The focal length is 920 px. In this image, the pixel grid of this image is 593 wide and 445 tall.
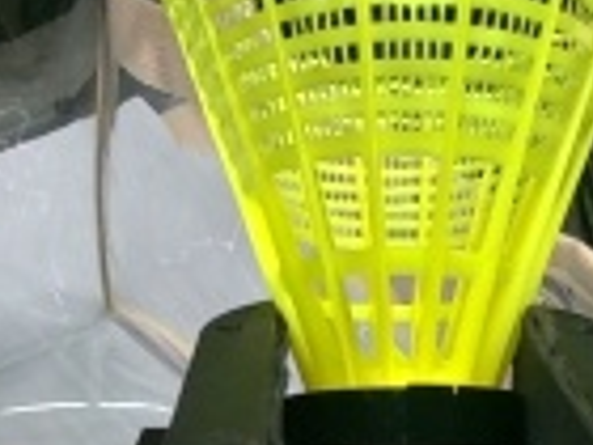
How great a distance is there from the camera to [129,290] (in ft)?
1.416

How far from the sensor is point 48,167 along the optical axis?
1.580 feet

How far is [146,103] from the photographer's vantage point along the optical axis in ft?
1.728

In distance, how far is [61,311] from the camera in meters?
0.420

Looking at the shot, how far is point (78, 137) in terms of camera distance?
1.644ft

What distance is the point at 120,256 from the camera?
1.465 feet

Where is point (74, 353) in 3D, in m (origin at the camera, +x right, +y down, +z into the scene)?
(-0.097, 0.058, 0.404)

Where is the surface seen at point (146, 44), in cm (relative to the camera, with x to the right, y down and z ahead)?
(-4.6, -5.4, 29.2)

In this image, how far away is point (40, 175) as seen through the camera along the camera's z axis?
47.7cm

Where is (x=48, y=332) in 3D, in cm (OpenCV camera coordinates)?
(-11.0, 5.0, 41.0)

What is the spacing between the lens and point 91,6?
305 millimetres

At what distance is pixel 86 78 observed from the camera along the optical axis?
1.088ft
